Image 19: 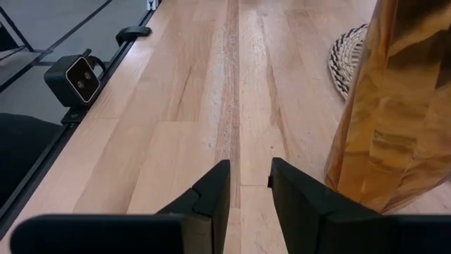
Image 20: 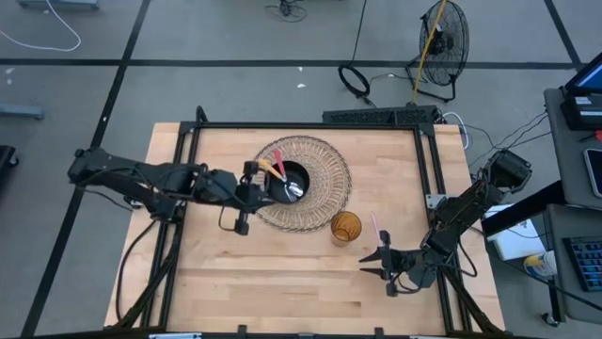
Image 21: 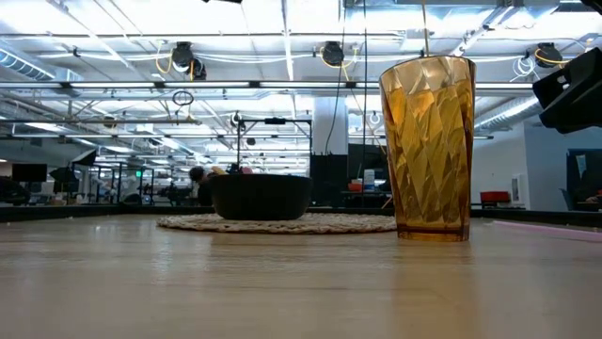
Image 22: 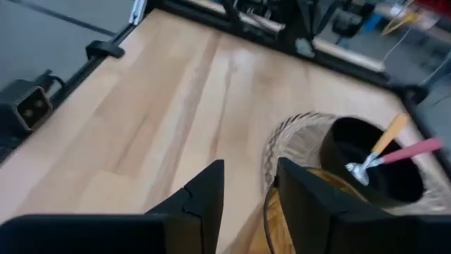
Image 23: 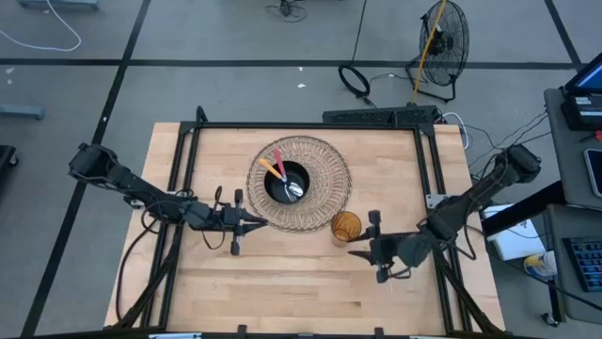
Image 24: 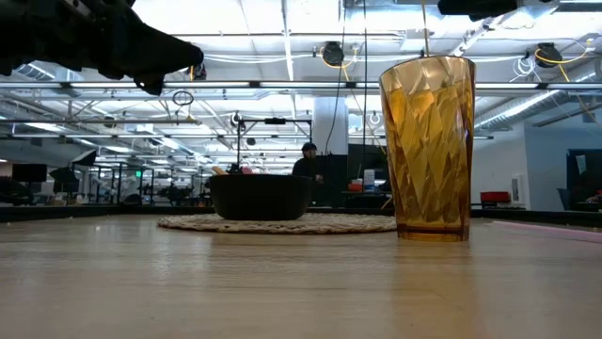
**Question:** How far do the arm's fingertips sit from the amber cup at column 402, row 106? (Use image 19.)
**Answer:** 86 millimetres

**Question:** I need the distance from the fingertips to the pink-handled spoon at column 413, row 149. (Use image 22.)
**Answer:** 389 millimetres

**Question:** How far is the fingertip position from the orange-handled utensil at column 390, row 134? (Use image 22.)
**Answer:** 388 millimetres

